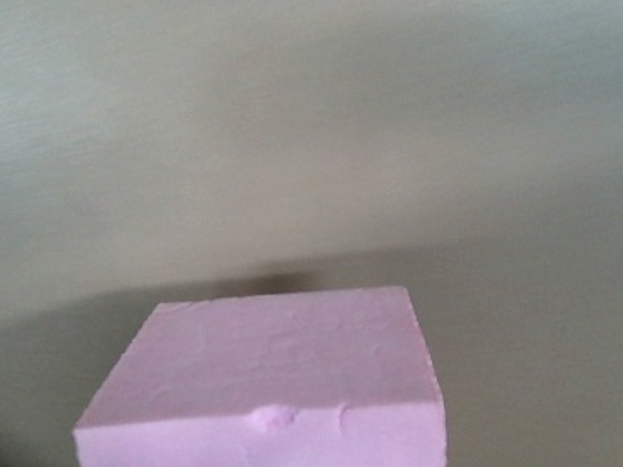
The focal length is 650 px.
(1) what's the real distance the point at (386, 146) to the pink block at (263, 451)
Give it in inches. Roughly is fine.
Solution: ~4 inches
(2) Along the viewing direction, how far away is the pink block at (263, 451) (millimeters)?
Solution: ~110 millimeters
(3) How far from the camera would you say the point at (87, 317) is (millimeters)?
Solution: ~204 millimeters
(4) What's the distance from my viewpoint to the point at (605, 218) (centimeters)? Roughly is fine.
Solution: ~21 centimeters
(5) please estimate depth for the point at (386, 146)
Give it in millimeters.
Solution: ~198 millimeters
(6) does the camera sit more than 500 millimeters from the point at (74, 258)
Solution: no
